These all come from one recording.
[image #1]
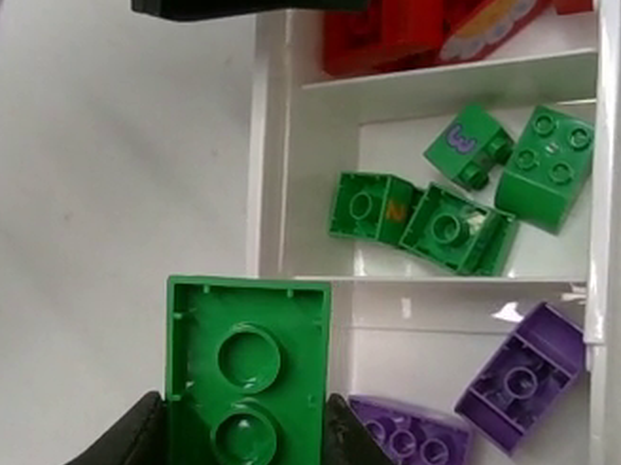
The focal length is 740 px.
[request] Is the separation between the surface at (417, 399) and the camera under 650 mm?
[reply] yes
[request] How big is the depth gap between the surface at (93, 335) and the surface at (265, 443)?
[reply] 334 mm
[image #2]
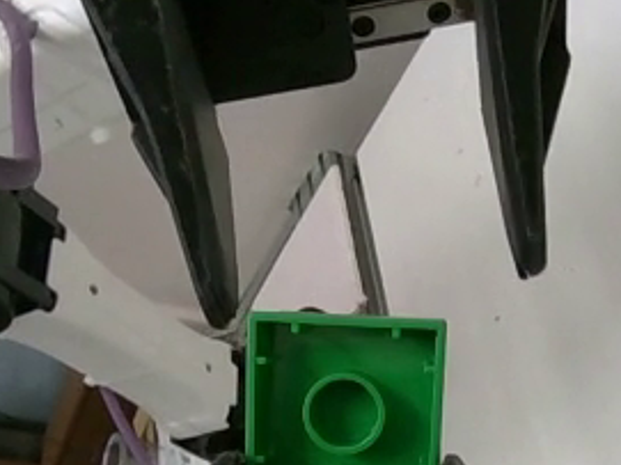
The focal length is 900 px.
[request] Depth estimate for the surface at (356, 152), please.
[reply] 969 mm
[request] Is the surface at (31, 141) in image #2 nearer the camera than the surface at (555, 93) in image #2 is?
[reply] no
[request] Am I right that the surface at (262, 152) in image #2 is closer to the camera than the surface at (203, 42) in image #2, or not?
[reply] no
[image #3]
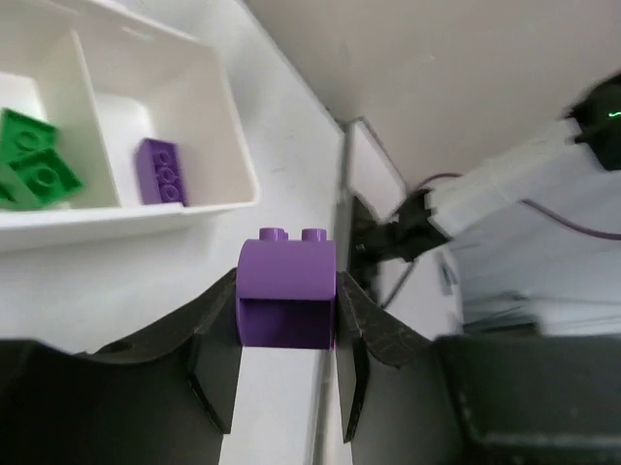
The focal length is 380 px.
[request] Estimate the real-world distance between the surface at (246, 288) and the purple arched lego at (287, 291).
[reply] 14 mm
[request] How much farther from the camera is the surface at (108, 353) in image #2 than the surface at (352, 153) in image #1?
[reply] 167 mm
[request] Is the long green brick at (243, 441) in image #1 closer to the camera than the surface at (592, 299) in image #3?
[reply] yes
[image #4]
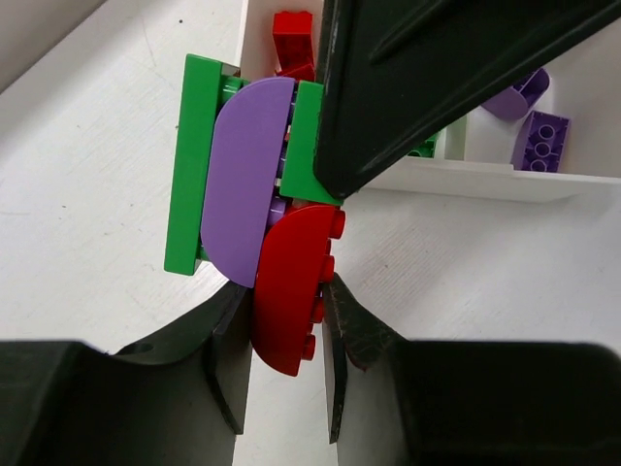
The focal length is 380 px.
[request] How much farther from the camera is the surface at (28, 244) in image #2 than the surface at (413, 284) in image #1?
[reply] 146 mm
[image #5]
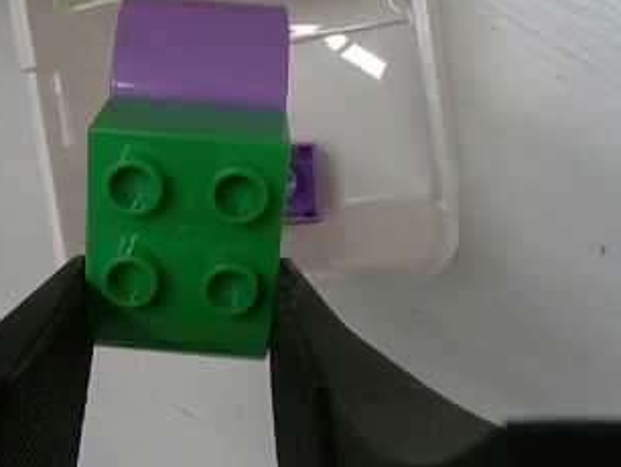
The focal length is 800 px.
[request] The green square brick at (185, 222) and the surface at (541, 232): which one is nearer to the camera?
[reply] the green square brick at (185, 222)
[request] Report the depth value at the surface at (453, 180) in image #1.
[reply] 345 mm
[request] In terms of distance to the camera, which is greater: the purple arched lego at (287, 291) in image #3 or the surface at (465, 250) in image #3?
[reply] the surface at (465, 250) in image #3
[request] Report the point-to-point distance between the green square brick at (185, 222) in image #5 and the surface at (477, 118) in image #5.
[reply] 222 mm
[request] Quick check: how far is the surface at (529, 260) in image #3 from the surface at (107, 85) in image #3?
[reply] 1307 mm
